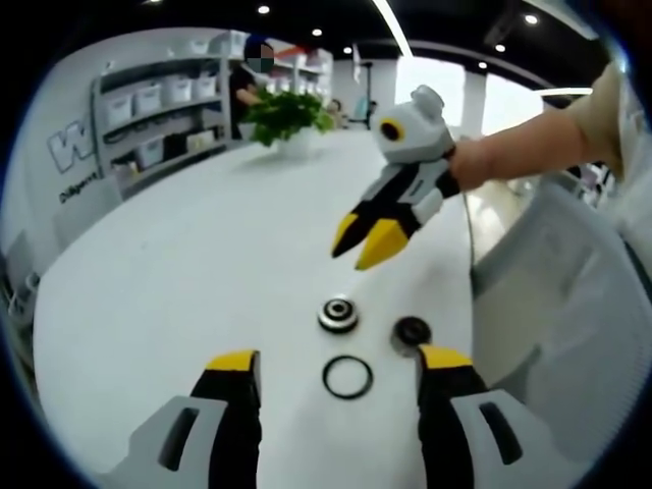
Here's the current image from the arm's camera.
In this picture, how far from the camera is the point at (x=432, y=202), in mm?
172mm
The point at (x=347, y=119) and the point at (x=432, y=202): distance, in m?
2.091m
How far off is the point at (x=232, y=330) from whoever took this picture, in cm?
21.4cm
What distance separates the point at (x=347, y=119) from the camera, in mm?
1854mm
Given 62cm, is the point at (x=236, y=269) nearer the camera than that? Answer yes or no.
Yes
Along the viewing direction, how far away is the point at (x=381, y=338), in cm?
21.1cm
